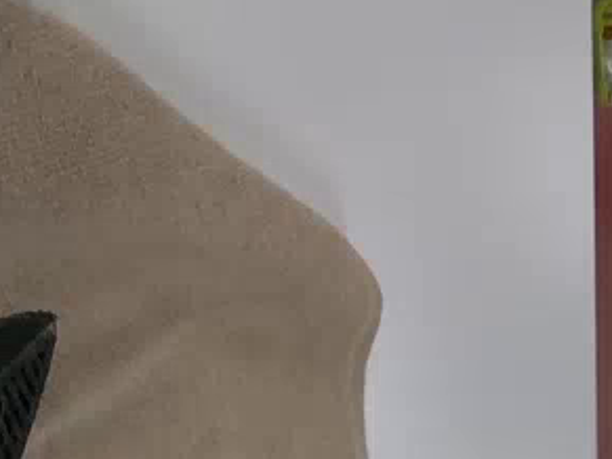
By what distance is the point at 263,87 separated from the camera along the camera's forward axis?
334mm

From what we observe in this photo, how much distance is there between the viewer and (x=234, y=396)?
0.348 metres

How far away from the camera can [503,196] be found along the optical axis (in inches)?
19.17

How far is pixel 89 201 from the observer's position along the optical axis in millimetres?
272

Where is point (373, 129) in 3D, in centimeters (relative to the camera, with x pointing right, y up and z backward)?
(3.2, 4.7, -38.8)

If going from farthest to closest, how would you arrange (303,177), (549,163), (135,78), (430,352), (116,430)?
(549,163)
(430,352)
(303,177)
(116,430)
(135,78)

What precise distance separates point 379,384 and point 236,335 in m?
0.116

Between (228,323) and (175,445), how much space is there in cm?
4.9

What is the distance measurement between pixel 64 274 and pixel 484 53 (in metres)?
0.265

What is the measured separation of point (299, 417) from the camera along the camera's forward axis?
14.90 inches

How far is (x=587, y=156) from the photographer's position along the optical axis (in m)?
0.557

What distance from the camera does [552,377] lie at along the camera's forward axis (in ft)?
1.891

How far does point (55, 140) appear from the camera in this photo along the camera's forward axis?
0.256 meters

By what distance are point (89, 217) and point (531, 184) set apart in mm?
313

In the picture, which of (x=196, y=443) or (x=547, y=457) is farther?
(x=547, y=457)

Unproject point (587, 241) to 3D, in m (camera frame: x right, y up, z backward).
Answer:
(0.201, -0.009, -0.579)

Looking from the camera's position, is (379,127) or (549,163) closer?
(379,127)

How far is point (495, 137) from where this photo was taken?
0.467m

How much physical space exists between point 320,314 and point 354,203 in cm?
6.1

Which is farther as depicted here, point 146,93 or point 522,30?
point 522,30

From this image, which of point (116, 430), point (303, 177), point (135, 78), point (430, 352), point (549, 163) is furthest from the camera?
point (549, 163)

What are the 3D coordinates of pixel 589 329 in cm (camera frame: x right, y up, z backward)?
(20.9, -7.3, -60.6)
